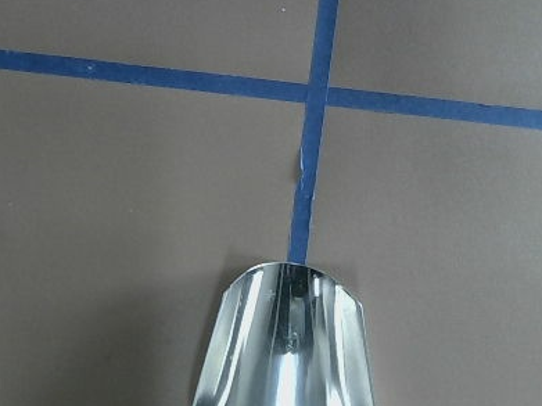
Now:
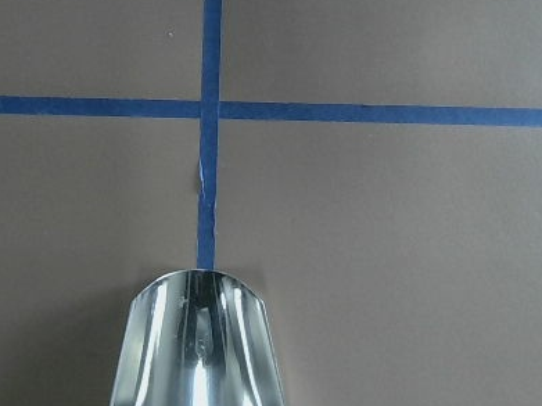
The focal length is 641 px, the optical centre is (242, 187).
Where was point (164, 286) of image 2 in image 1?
[257, 277]
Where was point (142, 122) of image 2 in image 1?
[244, 102]
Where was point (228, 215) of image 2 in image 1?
[325, 208]
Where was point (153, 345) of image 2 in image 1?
[241, 339]
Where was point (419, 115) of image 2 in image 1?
[538, 120]
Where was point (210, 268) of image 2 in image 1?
[301, 262]
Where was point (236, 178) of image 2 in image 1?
[338, 169]
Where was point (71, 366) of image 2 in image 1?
[147, 352]
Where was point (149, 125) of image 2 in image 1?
[251, 105]
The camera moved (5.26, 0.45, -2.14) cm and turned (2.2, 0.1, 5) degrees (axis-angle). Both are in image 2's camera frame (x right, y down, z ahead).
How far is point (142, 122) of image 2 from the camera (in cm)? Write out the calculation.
In image 1: (244, 102)
Lens distortion: small
Corrected for the turn = (244, 102) rotated by (-2.2, -0.1, -5) degrees = (237, 127)
Shift in x = 237 - 142 = 95 px
Pixels from centre = 237 - 242 = -5 px
Depth = (focal length · move right - pixels from centre · move ahead) / shift = (641 · 5.26 - (-5) · (-2.14)) / 95 = (3371.66 - 10.7) / 95 = 3360.96 / 95 = 35.4 cm
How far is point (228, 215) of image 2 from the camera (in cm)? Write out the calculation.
In image 1: (325, 208)
Lens distortion: small
Corrected for the turn = (325, 208) rotated by (-2.2, -0.1, -5) degrees = (327, 225)
Shift in x = 327 - 228 = 99 px
Pixels from centre = 327 - 242 = 85 px
Depth = (focal length · move right - pixels from centre · move ahead) / shift = (641 · 5.26 - 85 · (-2.14)) / 99 = (3371.66 - (-181.9)) / 99 = 3553.56 / 99 = 35.9 cm
